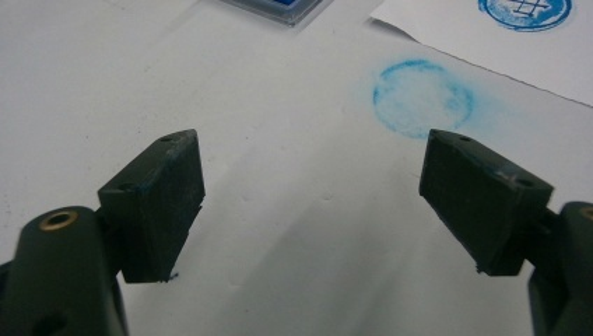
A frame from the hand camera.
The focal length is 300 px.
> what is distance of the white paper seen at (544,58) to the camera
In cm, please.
14.5 centimeters.
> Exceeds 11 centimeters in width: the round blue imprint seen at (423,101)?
No.
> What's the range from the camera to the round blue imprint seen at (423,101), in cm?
14.6 centimeters.
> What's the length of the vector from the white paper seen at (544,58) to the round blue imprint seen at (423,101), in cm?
6.2 centimeters.
